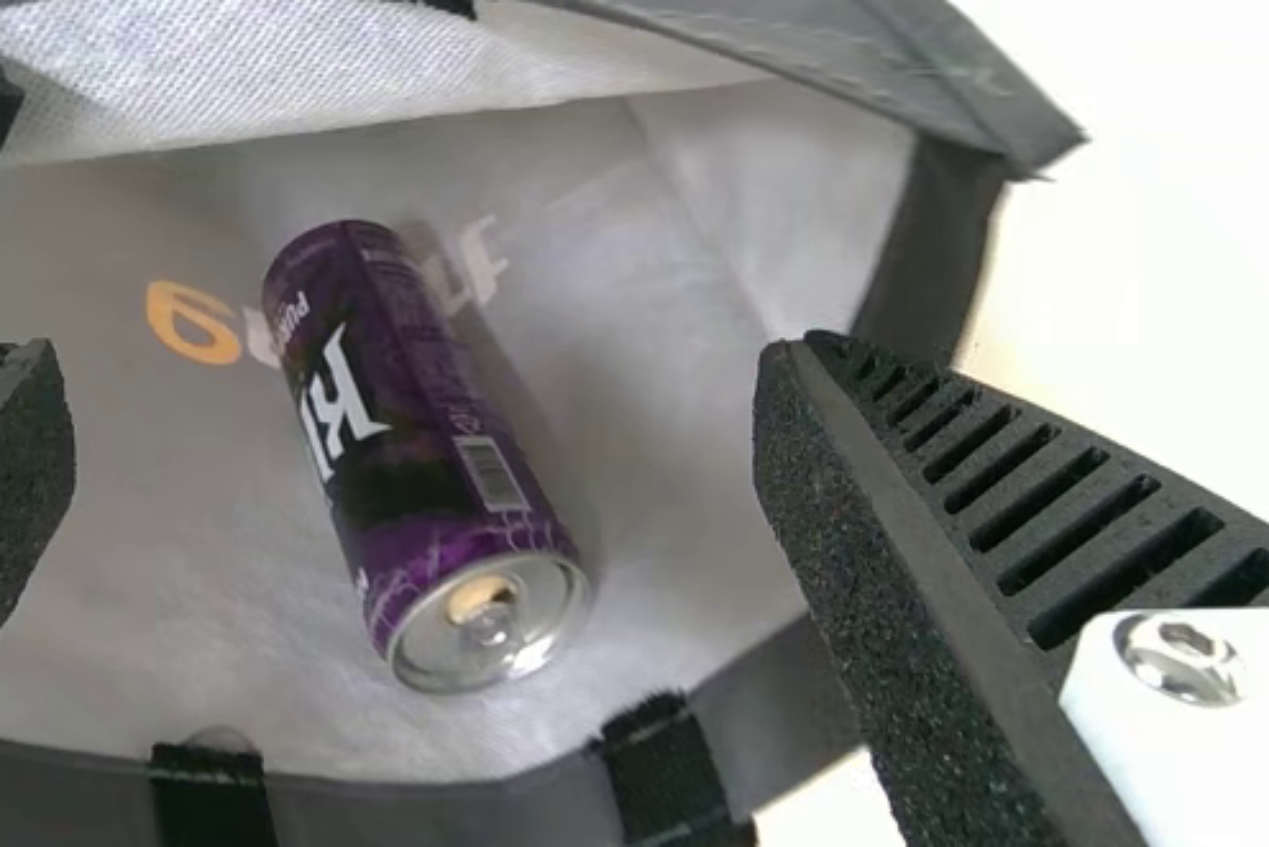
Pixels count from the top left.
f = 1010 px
width of the purple can in scene: 5.2 centimetres.
